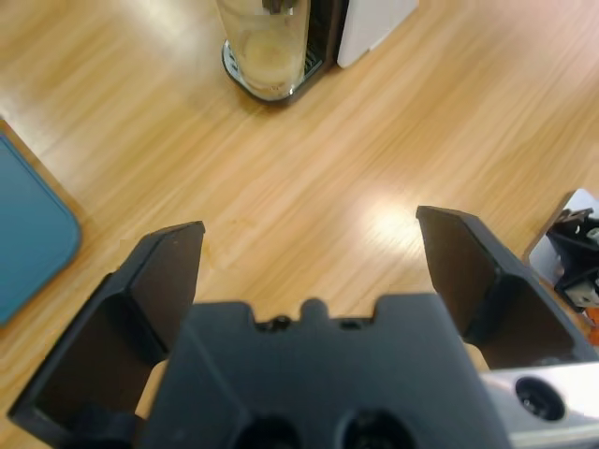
In camera coordinates, the surface at [426, 184] has a depth of 29.5 cm.
Measured from the camera, the surface at [235, 124] is 28.8 cm away.
Seen from the camera, the surface at [10, 249] lies at a depth of 25.8 cm.
The surface at [547, 218] has a depth from the camera of 29.9 cm.
